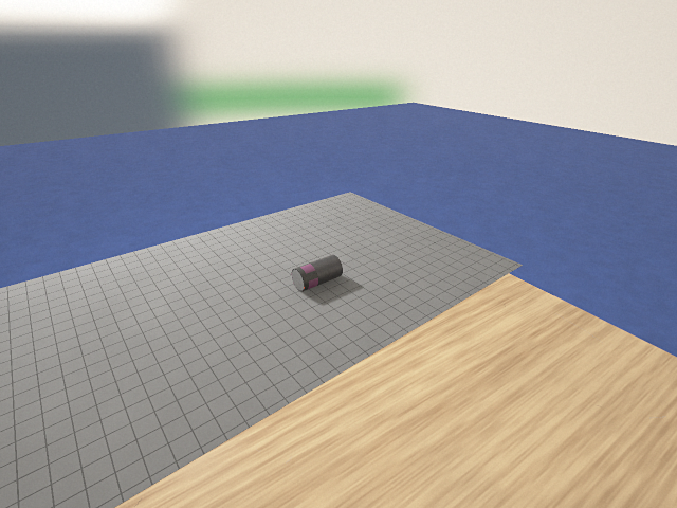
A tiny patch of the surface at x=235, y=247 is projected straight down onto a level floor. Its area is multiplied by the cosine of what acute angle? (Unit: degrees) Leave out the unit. 0
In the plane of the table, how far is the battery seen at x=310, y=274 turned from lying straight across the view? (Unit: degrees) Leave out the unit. 37
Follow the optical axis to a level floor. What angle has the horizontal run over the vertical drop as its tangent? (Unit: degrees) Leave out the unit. 61
